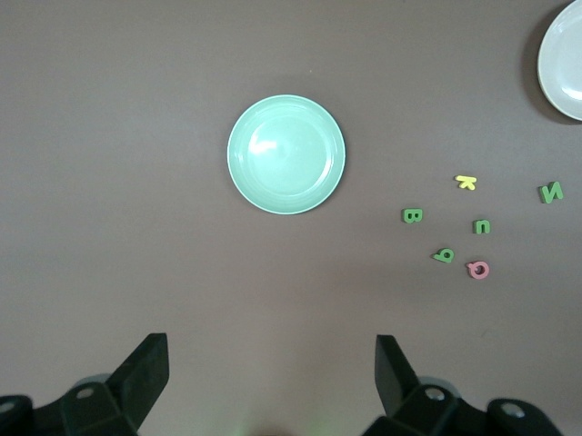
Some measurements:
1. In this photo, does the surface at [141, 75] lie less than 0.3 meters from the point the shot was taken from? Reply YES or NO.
NO
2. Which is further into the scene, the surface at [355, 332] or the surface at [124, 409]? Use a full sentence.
Between the surface at [124, 409] and the surface at [355, 332], the one that lies farther from the camera is the surface at [355, 332].
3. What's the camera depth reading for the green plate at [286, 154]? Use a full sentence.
From where the picture was taken, the green plate at [286, 154] is about 0.613 meters away.
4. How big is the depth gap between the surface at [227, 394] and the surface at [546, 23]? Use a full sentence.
The additional distance from the camera to the surface at [227, 394], beyond the surface at [546, 23], is 0.117 meters.
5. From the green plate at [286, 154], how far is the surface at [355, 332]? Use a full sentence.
The actual distance between the green plate at [286, 154] and the surface at [355, 332] is close to 0.352 meters.
